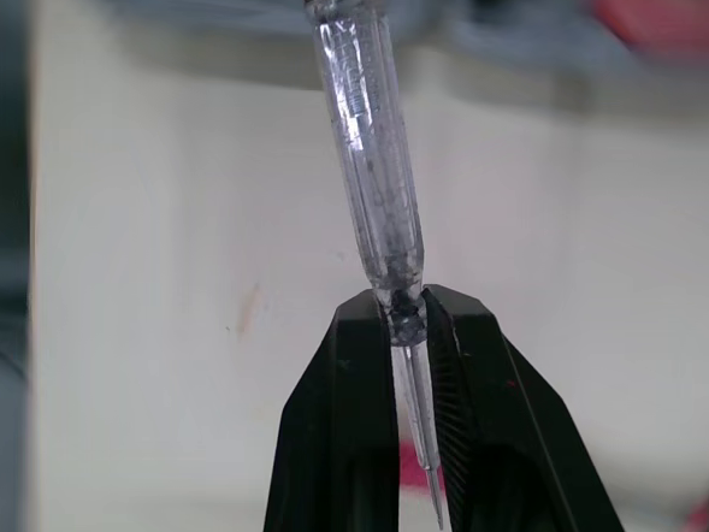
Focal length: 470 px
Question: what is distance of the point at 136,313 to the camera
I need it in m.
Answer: approx. 0.196 m

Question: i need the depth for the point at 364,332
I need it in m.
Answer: approx. 0.074 m

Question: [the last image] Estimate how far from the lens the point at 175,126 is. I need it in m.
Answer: approx. 0.182 m

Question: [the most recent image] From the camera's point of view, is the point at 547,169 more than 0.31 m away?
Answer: no

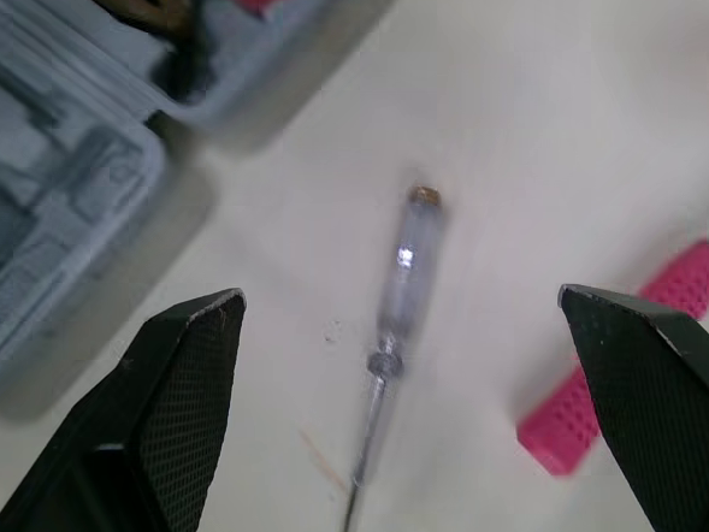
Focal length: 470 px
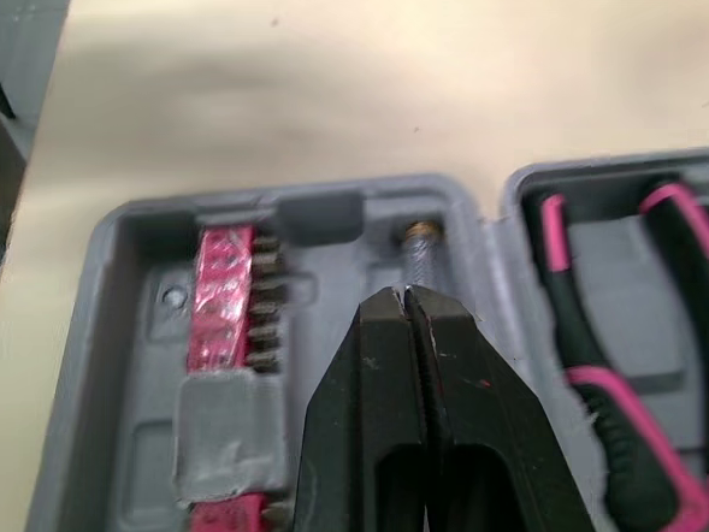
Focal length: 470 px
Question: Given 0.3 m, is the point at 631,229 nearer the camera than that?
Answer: yes

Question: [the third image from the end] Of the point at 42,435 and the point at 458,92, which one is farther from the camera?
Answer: the point at 42,435

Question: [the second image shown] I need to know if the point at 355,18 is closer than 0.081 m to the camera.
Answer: no

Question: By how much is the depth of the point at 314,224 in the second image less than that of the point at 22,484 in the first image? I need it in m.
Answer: 0.029 m

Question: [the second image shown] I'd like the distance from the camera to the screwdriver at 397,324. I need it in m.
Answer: approx. 0.179 m

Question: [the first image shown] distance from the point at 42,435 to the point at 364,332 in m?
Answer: approx. 0.201 m

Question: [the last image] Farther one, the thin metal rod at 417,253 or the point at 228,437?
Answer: the thin metal rod at 417,253

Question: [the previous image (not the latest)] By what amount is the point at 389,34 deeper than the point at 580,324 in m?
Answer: approx. 0.095 m

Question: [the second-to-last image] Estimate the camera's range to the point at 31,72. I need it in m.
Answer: approx. 0.176 m

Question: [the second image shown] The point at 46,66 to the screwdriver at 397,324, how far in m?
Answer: approx. 0.162 m

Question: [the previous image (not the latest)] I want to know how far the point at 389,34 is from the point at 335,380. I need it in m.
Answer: approx. 0.139 m

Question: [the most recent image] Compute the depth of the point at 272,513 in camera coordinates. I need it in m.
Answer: approx. 0.116 m

